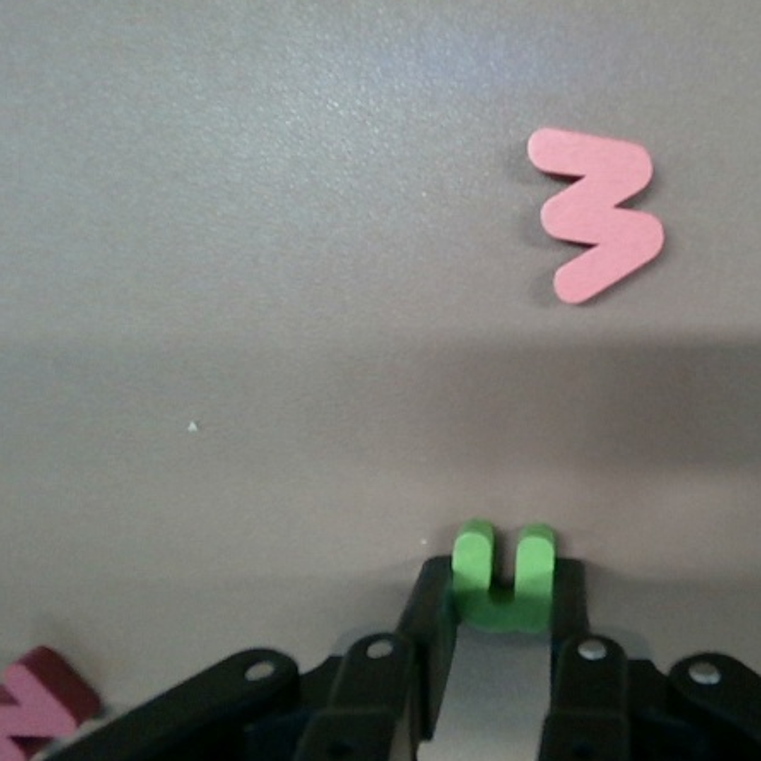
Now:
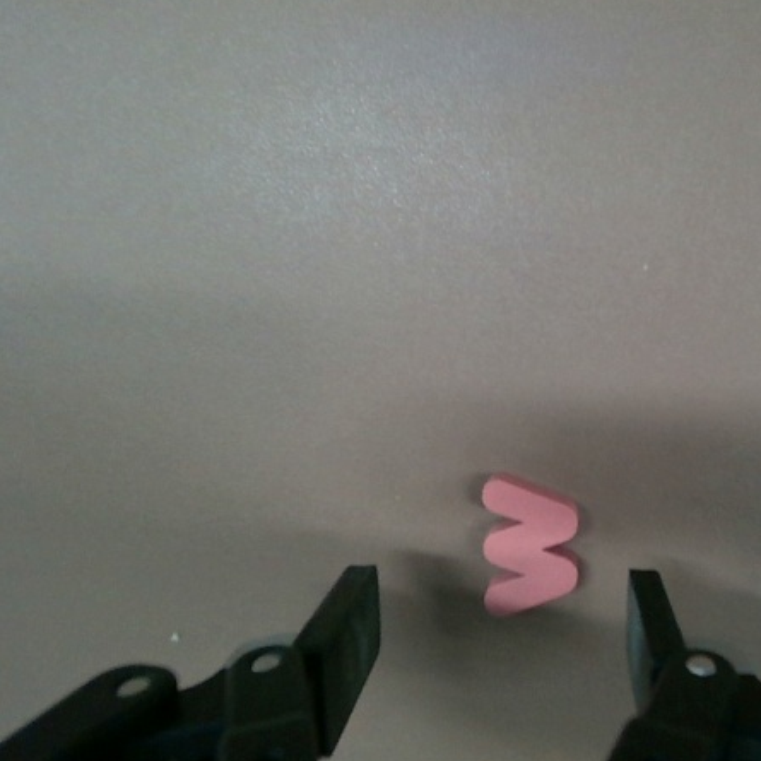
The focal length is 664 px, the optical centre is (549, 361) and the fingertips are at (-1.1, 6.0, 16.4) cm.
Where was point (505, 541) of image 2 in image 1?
[566, 205]
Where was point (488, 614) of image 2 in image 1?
[560, 300]
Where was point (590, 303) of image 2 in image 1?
out of view
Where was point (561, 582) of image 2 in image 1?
[644, 245]
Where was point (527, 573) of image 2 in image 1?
[600, 241]
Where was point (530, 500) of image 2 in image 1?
[588, 146]
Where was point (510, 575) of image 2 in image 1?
[580, 248]
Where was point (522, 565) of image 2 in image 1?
[592, 231]
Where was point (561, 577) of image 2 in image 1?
[643, 239]
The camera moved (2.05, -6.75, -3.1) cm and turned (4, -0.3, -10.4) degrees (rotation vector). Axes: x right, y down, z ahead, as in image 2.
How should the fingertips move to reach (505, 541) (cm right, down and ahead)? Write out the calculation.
Match in image 1: (566, 205)
Lens distortion: small
Corrected for the turn = (566, 205) rotated by (-4, 0.3, 10.4) degrees = (593, 259)
Shift in y = 259 - 541 = -282 px
Pixels from centre = 259 - 361 = -102 px
Depth = (focal length · move down - pixels from centre · move ahead) / shift = (664 · (-6.75) - (-102) · (-3.1)) / (-282) = (-4482 - 316.2) / (-282) = -4798.2 / (-282) = 17.0 cm
Right of the camera = (x - centre x) · depth / focal length = (505 - 549) · 17.0 / 664 = -1.1 cm
Down from the camera = (y - centre y) · depth / focal length = (541 - 361) · 17.0 / 664 = 4.6 cm
Offset = (right, down, depth) - fingertips = (-1.1, 4.6, 17.0) - (-1.1, 6.0, 16.4) = (0.0, -1.4, 0.6) cm
Between the fingers? maybe
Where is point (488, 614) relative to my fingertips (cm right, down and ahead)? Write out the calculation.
Match in image 1: (560, 300)
Lens distortion: small
Corrected for the turn = (560, 300) rotated by (-4, 0.3, 10.4) degrees = (570, 350)
Shift in y = 350 - 614 = -264 px
Pixels from centre = 350 - 361 = -11 px
Depth = (focal length · move down - pixels from centre · move ahead) / shift = (664 · (-6.75) - (-11) · (-3.1)) / (-264) = (-4482 - 34.1) / (-264) = -4516.1 / (-264) = 17.1 cm
Right of the camera = (x - centre x) · depth / focal length = (488 - 549) · 17.1 / 664 = -1.6 cm
Down from the camera = (y - centre y) · depth / focal length = (614 - 361) · 17.1 / 664 = 6.5 cm
Offset = (right, down, depth) - fingertips = (-1.6, 6.5, 17.1) - (-1.1, 6.0, 16.4) = (-0.5, 0.5, 0.7) cm
Between the fingers? maybe
